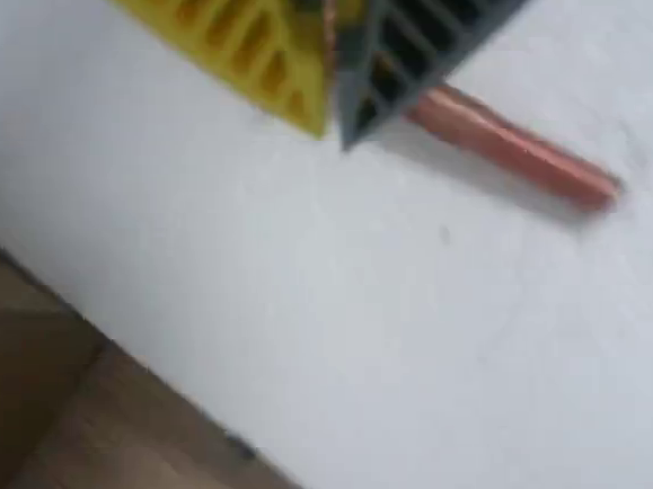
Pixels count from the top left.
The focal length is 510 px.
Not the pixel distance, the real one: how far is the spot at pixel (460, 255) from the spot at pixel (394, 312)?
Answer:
That's roughly 3.6 cm.
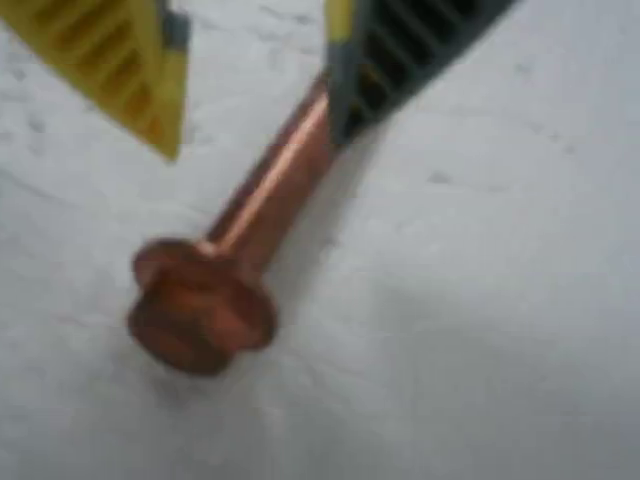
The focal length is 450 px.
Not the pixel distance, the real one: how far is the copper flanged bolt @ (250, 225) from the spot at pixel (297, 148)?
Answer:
That's roughly 2.2 cm.
